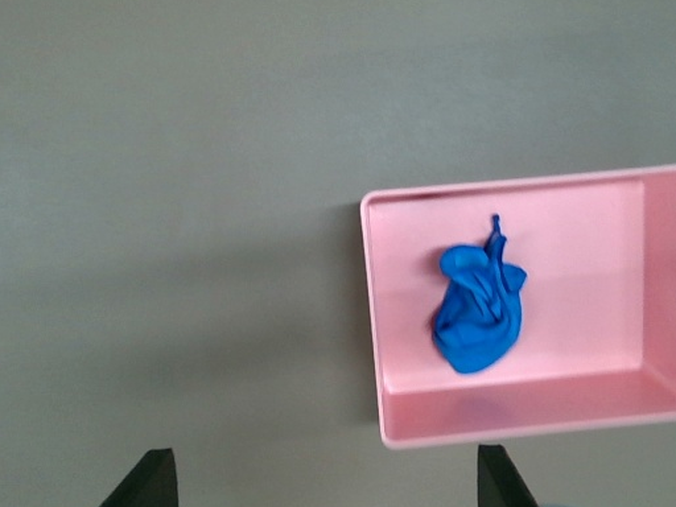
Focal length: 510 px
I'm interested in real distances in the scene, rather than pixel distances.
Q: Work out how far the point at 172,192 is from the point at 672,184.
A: roughly 50.7 centimetres
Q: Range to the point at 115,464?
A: It's roughly 59.1 centimetres from the lens.
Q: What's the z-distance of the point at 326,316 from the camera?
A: That's 56.1 centimetres.
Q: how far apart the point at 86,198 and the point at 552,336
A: They're about 52.6 centimetres apart.
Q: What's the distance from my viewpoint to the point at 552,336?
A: About 56.2 centimetres from the camera.
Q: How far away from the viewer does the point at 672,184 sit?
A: It's 49.1 centimetres away.
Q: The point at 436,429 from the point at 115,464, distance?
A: Just about 37.3 centimetres.
